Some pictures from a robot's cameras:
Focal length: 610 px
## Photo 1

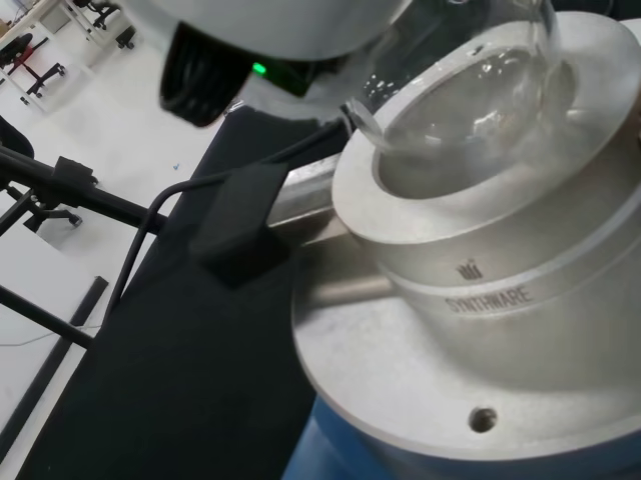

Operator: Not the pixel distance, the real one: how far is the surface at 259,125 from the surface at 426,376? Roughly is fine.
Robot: 18in.
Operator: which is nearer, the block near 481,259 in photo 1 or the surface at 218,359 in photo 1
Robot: The block near 481,259 in photo 1.
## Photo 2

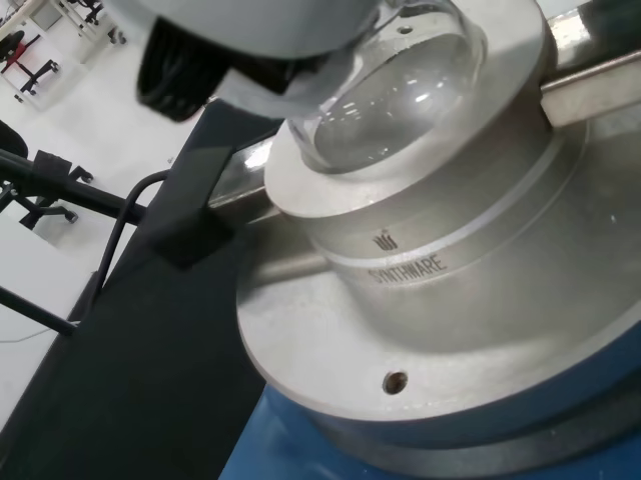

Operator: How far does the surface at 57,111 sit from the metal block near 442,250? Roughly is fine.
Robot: 217in.
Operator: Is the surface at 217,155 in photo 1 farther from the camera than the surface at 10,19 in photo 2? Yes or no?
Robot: No.
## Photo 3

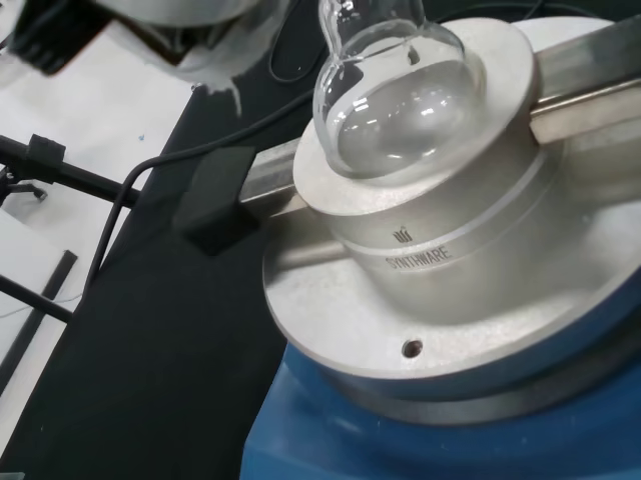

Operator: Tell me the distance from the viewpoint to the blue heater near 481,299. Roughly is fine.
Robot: 6in.
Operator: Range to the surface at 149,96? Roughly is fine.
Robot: 128in.
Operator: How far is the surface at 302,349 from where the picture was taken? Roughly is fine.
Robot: 7in.
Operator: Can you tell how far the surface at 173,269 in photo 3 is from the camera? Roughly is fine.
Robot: 18in.
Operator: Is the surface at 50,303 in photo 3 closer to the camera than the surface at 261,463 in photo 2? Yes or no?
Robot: No.
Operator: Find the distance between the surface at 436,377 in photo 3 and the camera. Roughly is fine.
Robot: 6in.
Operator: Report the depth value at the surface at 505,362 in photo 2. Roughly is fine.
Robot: 5in.
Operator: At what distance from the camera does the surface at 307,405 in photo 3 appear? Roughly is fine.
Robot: 8in.
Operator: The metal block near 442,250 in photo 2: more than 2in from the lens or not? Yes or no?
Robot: Yes.
